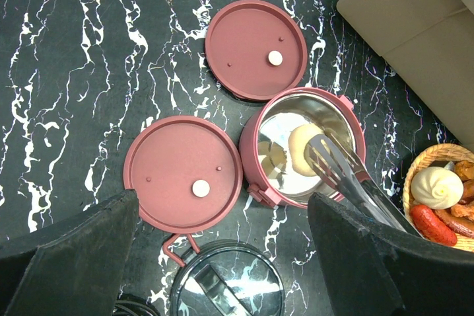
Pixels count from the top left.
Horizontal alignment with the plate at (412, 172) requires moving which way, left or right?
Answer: Right
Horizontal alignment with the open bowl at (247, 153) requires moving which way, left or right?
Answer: Right
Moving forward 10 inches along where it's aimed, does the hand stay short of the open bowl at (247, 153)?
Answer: No
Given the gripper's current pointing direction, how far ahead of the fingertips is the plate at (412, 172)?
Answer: About 0.170 metres
